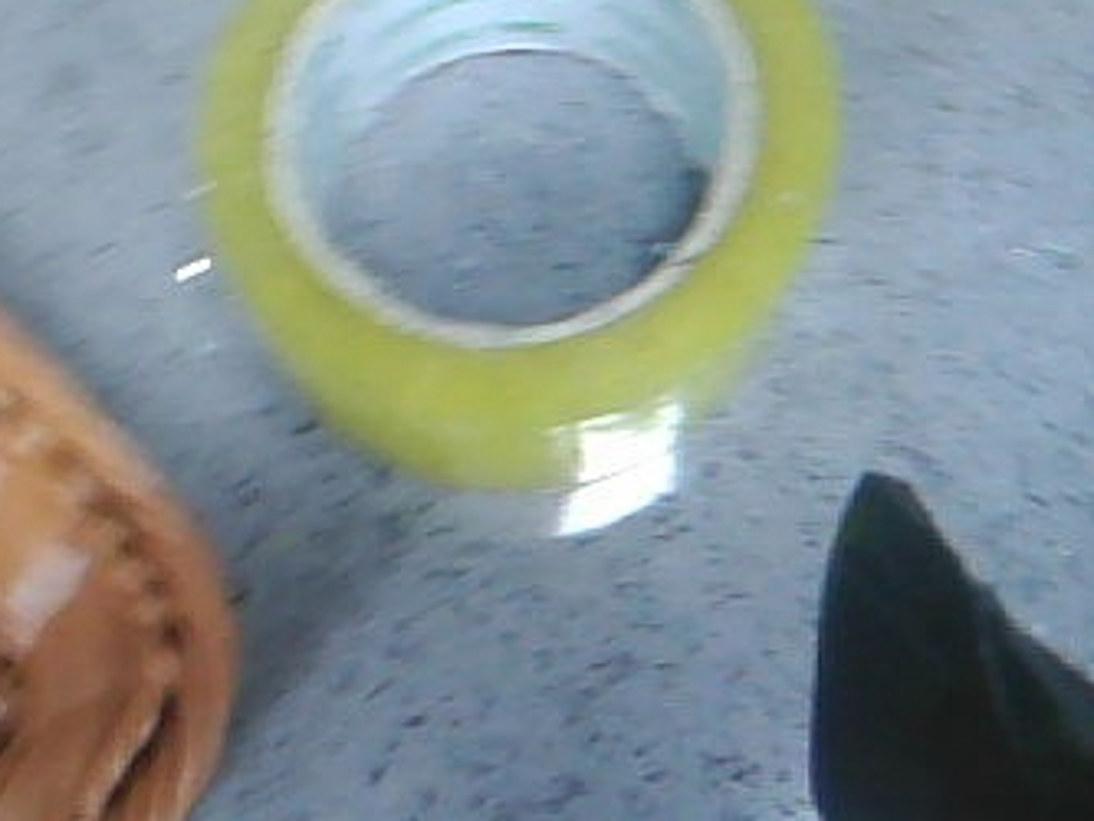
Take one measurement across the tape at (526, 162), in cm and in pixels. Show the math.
Actual size ≈ 10.7 cm
Opposite edges: (240, 4), (774, 300)
Apparent size = √((774 − 240)² + (300 − 4)²) = 611 px
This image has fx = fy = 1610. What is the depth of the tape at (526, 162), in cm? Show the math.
Distance from the camera = focal length × actual size / apparent size = 1610 × 10.7 / 611 = 28.2 cm
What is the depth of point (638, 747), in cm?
28.3
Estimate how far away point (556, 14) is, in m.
0.316
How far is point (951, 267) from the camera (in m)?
0.306
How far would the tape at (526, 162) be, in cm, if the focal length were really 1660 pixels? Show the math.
Distance from the camera = focal length × actual size / apparent size = 1660 × 10.7 / 611 = 29.1 cm
